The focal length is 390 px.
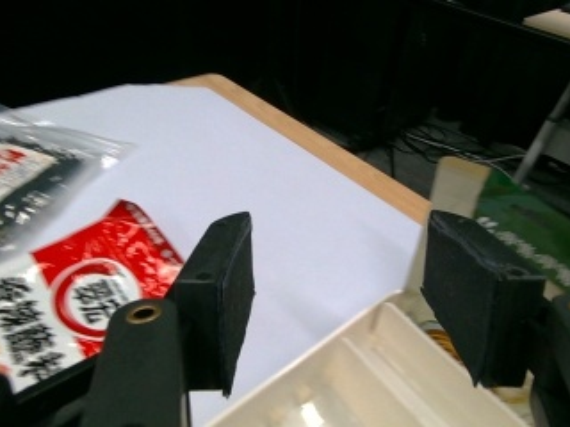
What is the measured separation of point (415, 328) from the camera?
264 millimetres

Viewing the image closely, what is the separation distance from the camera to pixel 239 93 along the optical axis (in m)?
0.70

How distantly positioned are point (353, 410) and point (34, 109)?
566mm

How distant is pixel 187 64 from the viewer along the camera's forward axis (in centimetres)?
138.1

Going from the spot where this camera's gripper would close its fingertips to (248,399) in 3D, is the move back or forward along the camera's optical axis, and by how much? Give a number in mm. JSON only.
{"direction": "forward", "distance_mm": 120}

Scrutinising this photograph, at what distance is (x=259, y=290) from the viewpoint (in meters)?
0.36

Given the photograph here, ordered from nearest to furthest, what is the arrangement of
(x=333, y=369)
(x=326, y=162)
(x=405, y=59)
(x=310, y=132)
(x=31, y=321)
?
(x=333, y=369)
(x=31, y=321)
(x=326, y=162)
(x=310, y=132)
(x=405, y=59)

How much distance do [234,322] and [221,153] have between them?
46.0cm

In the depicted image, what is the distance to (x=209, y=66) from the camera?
1.46 metres

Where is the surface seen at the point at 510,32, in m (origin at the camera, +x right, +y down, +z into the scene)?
(0.589, -0.473, 0.974)

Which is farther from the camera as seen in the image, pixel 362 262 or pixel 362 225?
pixel 362 225

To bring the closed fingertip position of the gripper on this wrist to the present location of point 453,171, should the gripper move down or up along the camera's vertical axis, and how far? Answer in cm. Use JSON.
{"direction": "up", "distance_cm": 3.3}

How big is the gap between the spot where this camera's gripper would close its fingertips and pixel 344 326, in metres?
0.18

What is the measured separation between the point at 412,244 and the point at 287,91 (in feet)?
4.61

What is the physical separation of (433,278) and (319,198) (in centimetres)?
37.7

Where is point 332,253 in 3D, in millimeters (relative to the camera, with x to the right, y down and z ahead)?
(50, 42, 402)

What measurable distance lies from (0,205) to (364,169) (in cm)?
42.3

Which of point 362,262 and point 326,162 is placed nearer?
point 362,262

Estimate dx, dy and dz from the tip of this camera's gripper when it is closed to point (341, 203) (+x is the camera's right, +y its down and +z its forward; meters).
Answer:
(0.053, -0.018, 0.353)

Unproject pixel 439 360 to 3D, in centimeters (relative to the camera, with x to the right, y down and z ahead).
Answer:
(10.4, 9.9, 25.5)

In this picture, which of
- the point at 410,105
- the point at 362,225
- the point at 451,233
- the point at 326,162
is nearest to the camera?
the point at 451,233

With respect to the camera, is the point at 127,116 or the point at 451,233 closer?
the point at 451,233

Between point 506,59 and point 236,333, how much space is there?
2166mm

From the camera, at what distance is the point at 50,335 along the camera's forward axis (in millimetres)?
301

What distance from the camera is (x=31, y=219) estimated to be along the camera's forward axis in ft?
1.27

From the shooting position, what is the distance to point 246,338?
1.052 feet

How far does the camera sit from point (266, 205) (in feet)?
1.47
